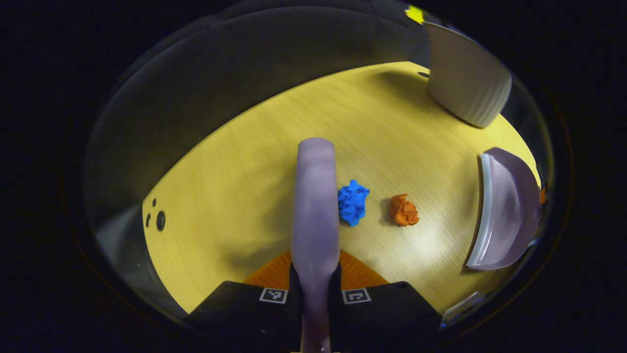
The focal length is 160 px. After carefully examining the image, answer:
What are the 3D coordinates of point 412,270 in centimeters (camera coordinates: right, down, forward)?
(11.2, 11.7, 12.1)

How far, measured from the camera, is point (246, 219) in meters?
0.188

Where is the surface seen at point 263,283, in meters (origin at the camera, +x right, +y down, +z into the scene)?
(-0.033, 0.078, 0.079)

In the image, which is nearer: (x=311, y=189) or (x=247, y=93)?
(x=311, y=189)

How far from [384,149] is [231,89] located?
0.296 meters

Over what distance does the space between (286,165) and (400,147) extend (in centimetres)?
16.5

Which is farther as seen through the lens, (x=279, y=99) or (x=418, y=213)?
(x=279, y=99)

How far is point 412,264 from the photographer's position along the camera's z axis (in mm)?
125

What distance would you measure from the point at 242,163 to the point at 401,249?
262 mm

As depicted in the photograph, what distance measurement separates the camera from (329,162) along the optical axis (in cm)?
13.3

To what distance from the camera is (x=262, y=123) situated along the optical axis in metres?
0.271

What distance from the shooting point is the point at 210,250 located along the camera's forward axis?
0.569ft

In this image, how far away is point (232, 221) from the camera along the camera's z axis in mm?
190

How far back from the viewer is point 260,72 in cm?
22.2

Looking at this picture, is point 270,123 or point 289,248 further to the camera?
point 270,123

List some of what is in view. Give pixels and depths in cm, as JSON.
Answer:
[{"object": "tabletop", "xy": [235, 196], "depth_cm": 20.8}]

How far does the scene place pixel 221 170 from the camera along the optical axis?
237 mm

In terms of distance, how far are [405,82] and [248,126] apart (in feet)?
1.299
